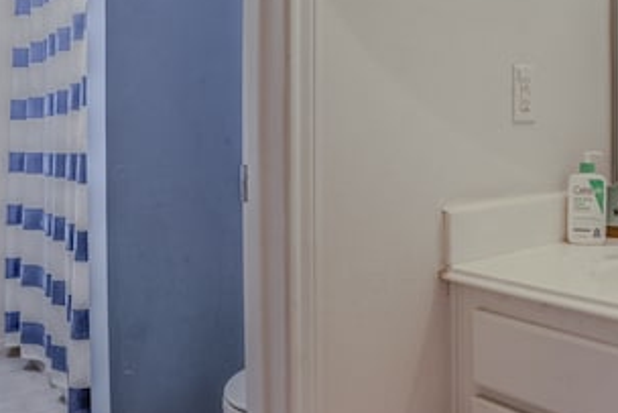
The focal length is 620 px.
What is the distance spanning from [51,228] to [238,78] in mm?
1047

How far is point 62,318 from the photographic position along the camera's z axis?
2417 mm

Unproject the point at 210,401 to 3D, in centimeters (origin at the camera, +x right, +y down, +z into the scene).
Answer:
(-26, 53, 188)

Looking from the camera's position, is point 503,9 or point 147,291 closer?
point 503,9

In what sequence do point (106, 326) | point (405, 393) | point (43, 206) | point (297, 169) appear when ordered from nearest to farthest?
point (297, 169), point (405, 393), point (106, 326), point (43, 206)

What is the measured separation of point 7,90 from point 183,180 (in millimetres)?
1735

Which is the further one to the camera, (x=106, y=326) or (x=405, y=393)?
(x=106, y=326)

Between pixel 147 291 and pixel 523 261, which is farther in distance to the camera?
pixel 147 291

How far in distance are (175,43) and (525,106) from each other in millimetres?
978

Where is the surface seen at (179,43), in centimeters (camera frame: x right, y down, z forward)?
(-34, -45, 170)

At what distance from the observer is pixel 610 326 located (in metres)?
0.82

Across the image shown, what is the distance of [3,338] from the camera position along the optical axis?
3127 mm

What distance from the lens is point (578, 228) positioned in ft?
3.92

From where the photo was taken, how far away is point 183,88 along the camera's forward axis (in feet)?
5.64

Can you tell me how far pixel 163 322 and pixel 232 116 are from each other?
1.91 ft

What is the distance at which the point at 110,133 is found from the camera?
1617 mm

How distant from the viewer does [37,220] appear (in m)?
2.66

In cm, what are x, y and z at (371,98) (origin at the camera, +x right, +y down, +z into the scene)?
(10, -17, 94)

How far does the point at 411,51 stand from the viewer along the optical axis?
3.22 ft

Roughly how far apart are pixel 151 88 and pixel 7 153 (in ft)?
5.65

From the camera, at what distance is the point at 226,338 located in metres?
1.89

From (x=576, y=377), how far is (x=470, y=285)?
0.22m

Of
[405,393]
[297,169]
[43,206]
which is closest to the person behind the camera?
[297,169]
